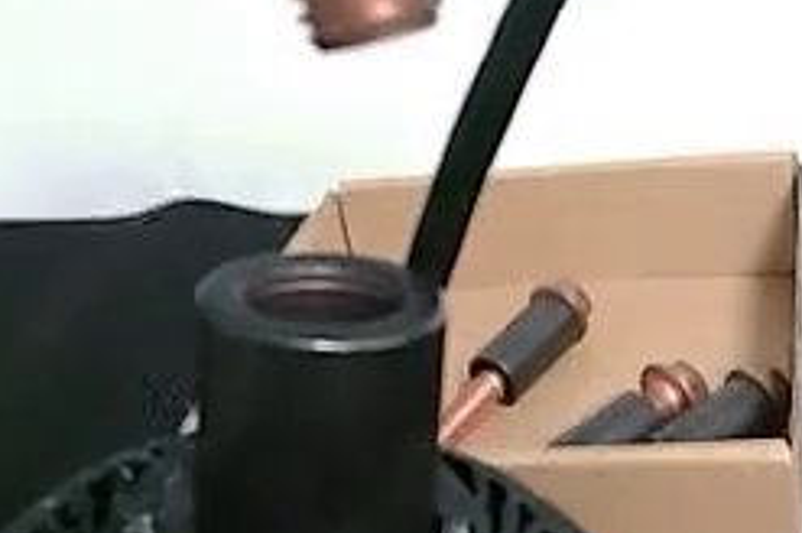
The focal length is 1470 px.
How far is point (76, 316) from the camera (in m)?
0.54
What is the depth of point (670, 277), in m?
0.47
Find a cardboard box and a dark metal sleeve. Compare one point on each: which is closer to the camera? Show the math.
Cardboard box: pixel (686, 251), depth ≈ 46.7 cm
Dark metal sleeve: pixel (319, 342), depth ≈ 10.5 cm
Comparison: 10.5 < 46.7
Answer: dark metal sleeve
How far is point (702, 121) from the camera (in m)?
0.50
